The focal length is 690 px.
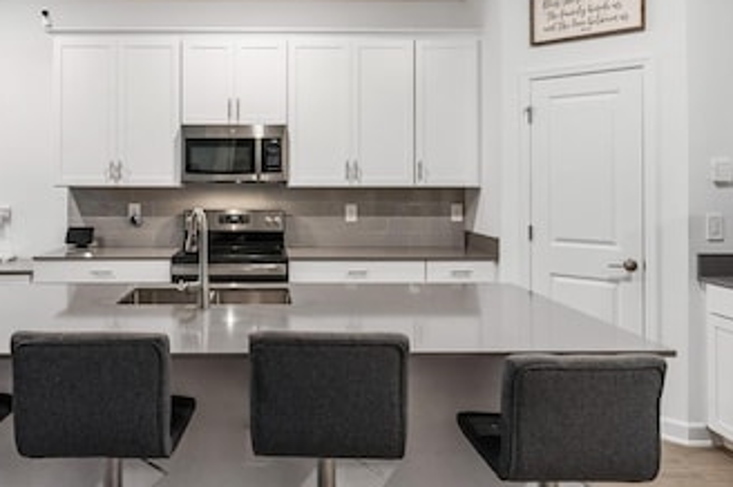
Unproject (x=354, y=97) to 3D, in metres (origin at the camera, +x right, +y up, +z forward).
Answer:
(-0.10, 1.00, 4.60)

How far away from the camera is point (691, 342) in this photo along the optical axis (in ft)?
12.6

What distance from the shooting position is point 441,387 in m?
2.43

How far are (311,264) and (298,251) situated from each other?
38cm

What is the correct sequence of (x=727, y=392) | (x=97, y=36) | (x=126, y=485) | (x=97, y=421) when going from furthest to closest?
(x=97, y=36)
(x=727, y=392)
(x=126, y=485)
(x=97, y=421)

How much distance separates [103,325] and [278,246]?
2.64 m

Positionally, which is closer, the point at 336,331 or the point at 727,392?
the point at 336,331

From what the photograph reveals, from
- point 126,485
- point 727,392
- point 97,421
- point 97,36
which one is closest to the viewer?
point 97,421

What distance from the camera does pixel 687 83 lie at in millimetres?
3683

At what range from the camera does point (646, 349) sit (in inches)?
81.2

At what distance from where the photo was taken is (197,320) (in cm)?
223

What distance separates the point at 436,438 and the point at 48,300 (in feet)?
4.93

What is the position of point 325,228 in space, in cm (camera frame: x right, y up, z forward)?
(-32, 11, 498)

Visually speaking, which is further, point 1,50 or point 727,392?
point 1,50

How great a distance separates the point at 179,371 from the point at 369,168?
2616mm

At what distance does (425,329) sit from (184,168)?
8.96 ft

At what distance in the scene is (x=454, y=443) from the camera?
2.47 meters

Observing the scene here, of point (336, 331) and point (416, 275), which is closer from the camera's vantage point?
point (336, 331)

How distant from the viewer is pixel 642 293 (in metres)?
3.93

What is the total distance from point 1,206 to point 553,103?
149 inches

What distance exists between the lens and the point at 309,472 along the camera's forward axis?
242 centimetres

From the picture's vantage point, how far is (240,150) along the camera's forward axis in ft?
14.7

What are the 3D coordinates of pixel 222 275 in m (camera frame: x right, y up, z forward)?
(-0.92, -0.20, 4.29)
